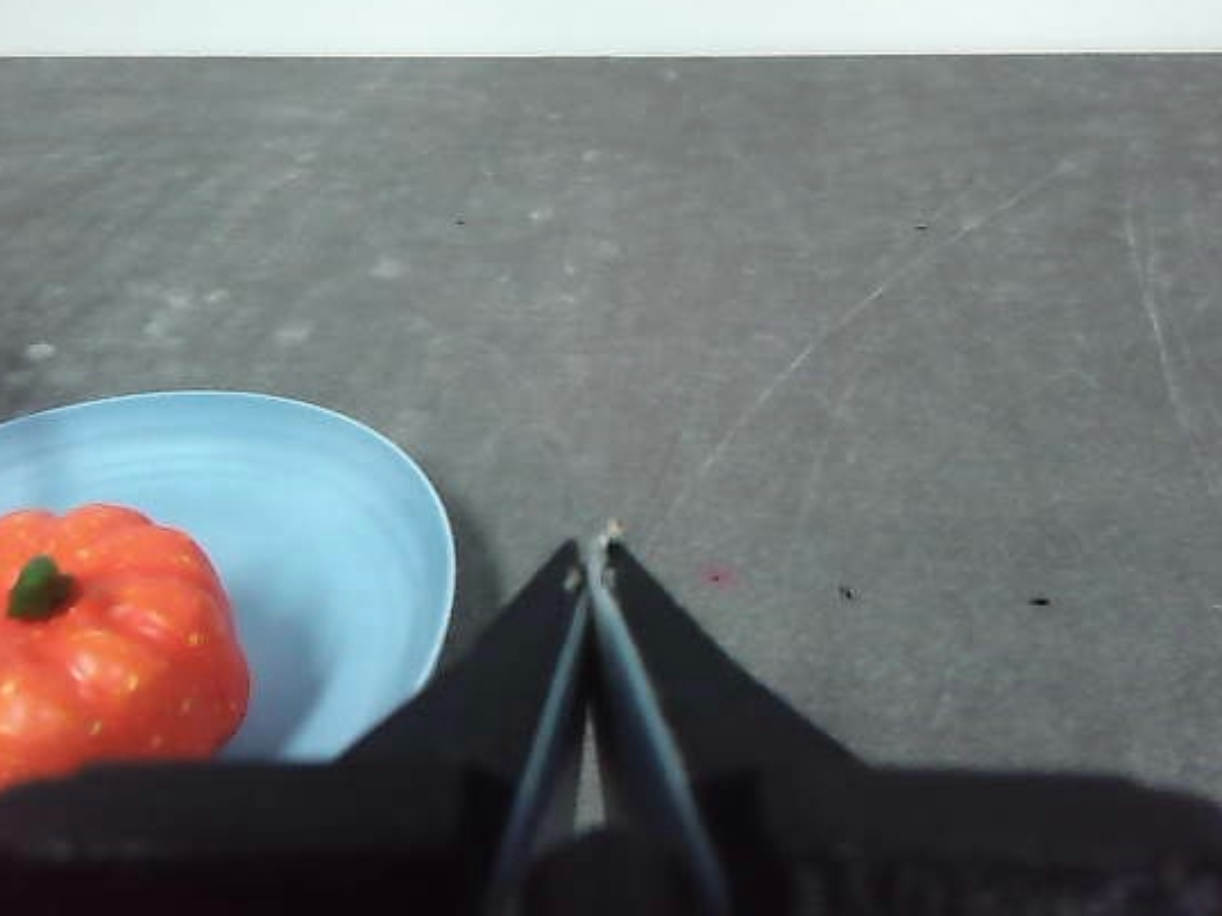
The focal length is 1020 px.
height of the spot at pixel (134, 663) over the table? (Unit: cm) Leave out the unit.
5.4
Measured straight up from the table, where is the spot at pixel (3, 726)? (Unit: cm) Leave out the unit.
5.5
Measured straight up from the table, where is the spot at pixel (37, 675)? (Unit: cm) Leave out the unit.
5.8
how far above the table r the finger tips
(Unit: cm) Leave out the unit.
11.9
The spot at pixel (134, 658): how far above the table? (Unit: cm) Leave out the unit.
5.4
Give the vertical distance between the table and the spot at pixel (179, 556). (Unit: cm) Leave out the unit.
5.2
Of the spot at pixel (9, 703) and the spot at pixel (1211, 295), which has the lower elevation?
spot at pixel (1211, 295)
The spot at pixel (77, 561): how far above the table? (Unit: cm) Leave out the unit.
5.7
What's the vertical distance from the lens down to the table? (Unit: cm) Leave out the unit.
21.4
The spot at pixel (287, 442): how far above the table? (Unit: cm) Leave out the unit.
1.6
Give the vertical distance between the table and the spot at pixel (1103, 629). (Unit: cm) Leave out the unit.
0.0
